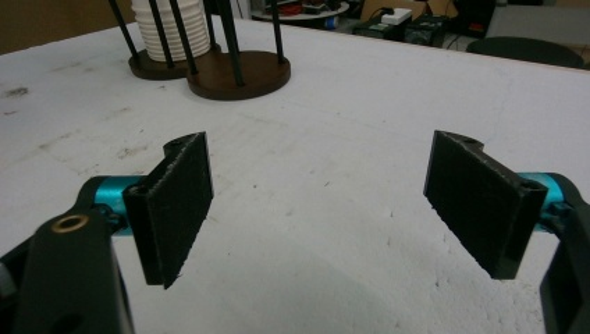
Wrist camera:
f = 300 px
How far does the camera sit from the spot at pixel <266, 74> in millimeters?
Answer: 297 millimeters, roughly.
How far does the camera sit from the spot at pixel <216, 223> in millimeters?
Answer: 166 millimeters, roughly.
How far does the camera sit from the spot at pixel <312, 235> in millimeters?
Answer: 157 millimeters, roughly.
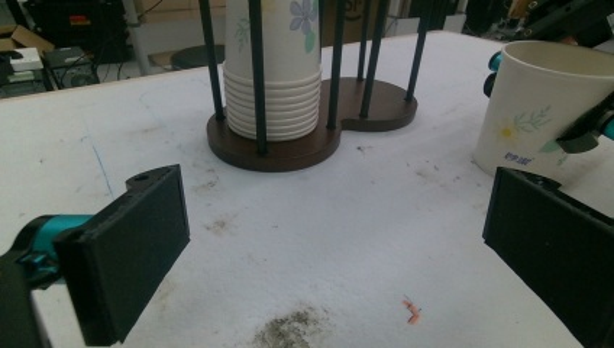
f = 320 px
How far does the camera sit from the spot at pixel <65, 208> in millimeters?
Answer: 182 millimeters, roughly.
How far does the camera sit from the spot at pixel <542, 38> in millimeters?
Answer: 226 millimeters, roughly.
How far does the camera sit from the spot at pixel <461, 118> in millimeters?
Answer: 304 millimeters, roughly.
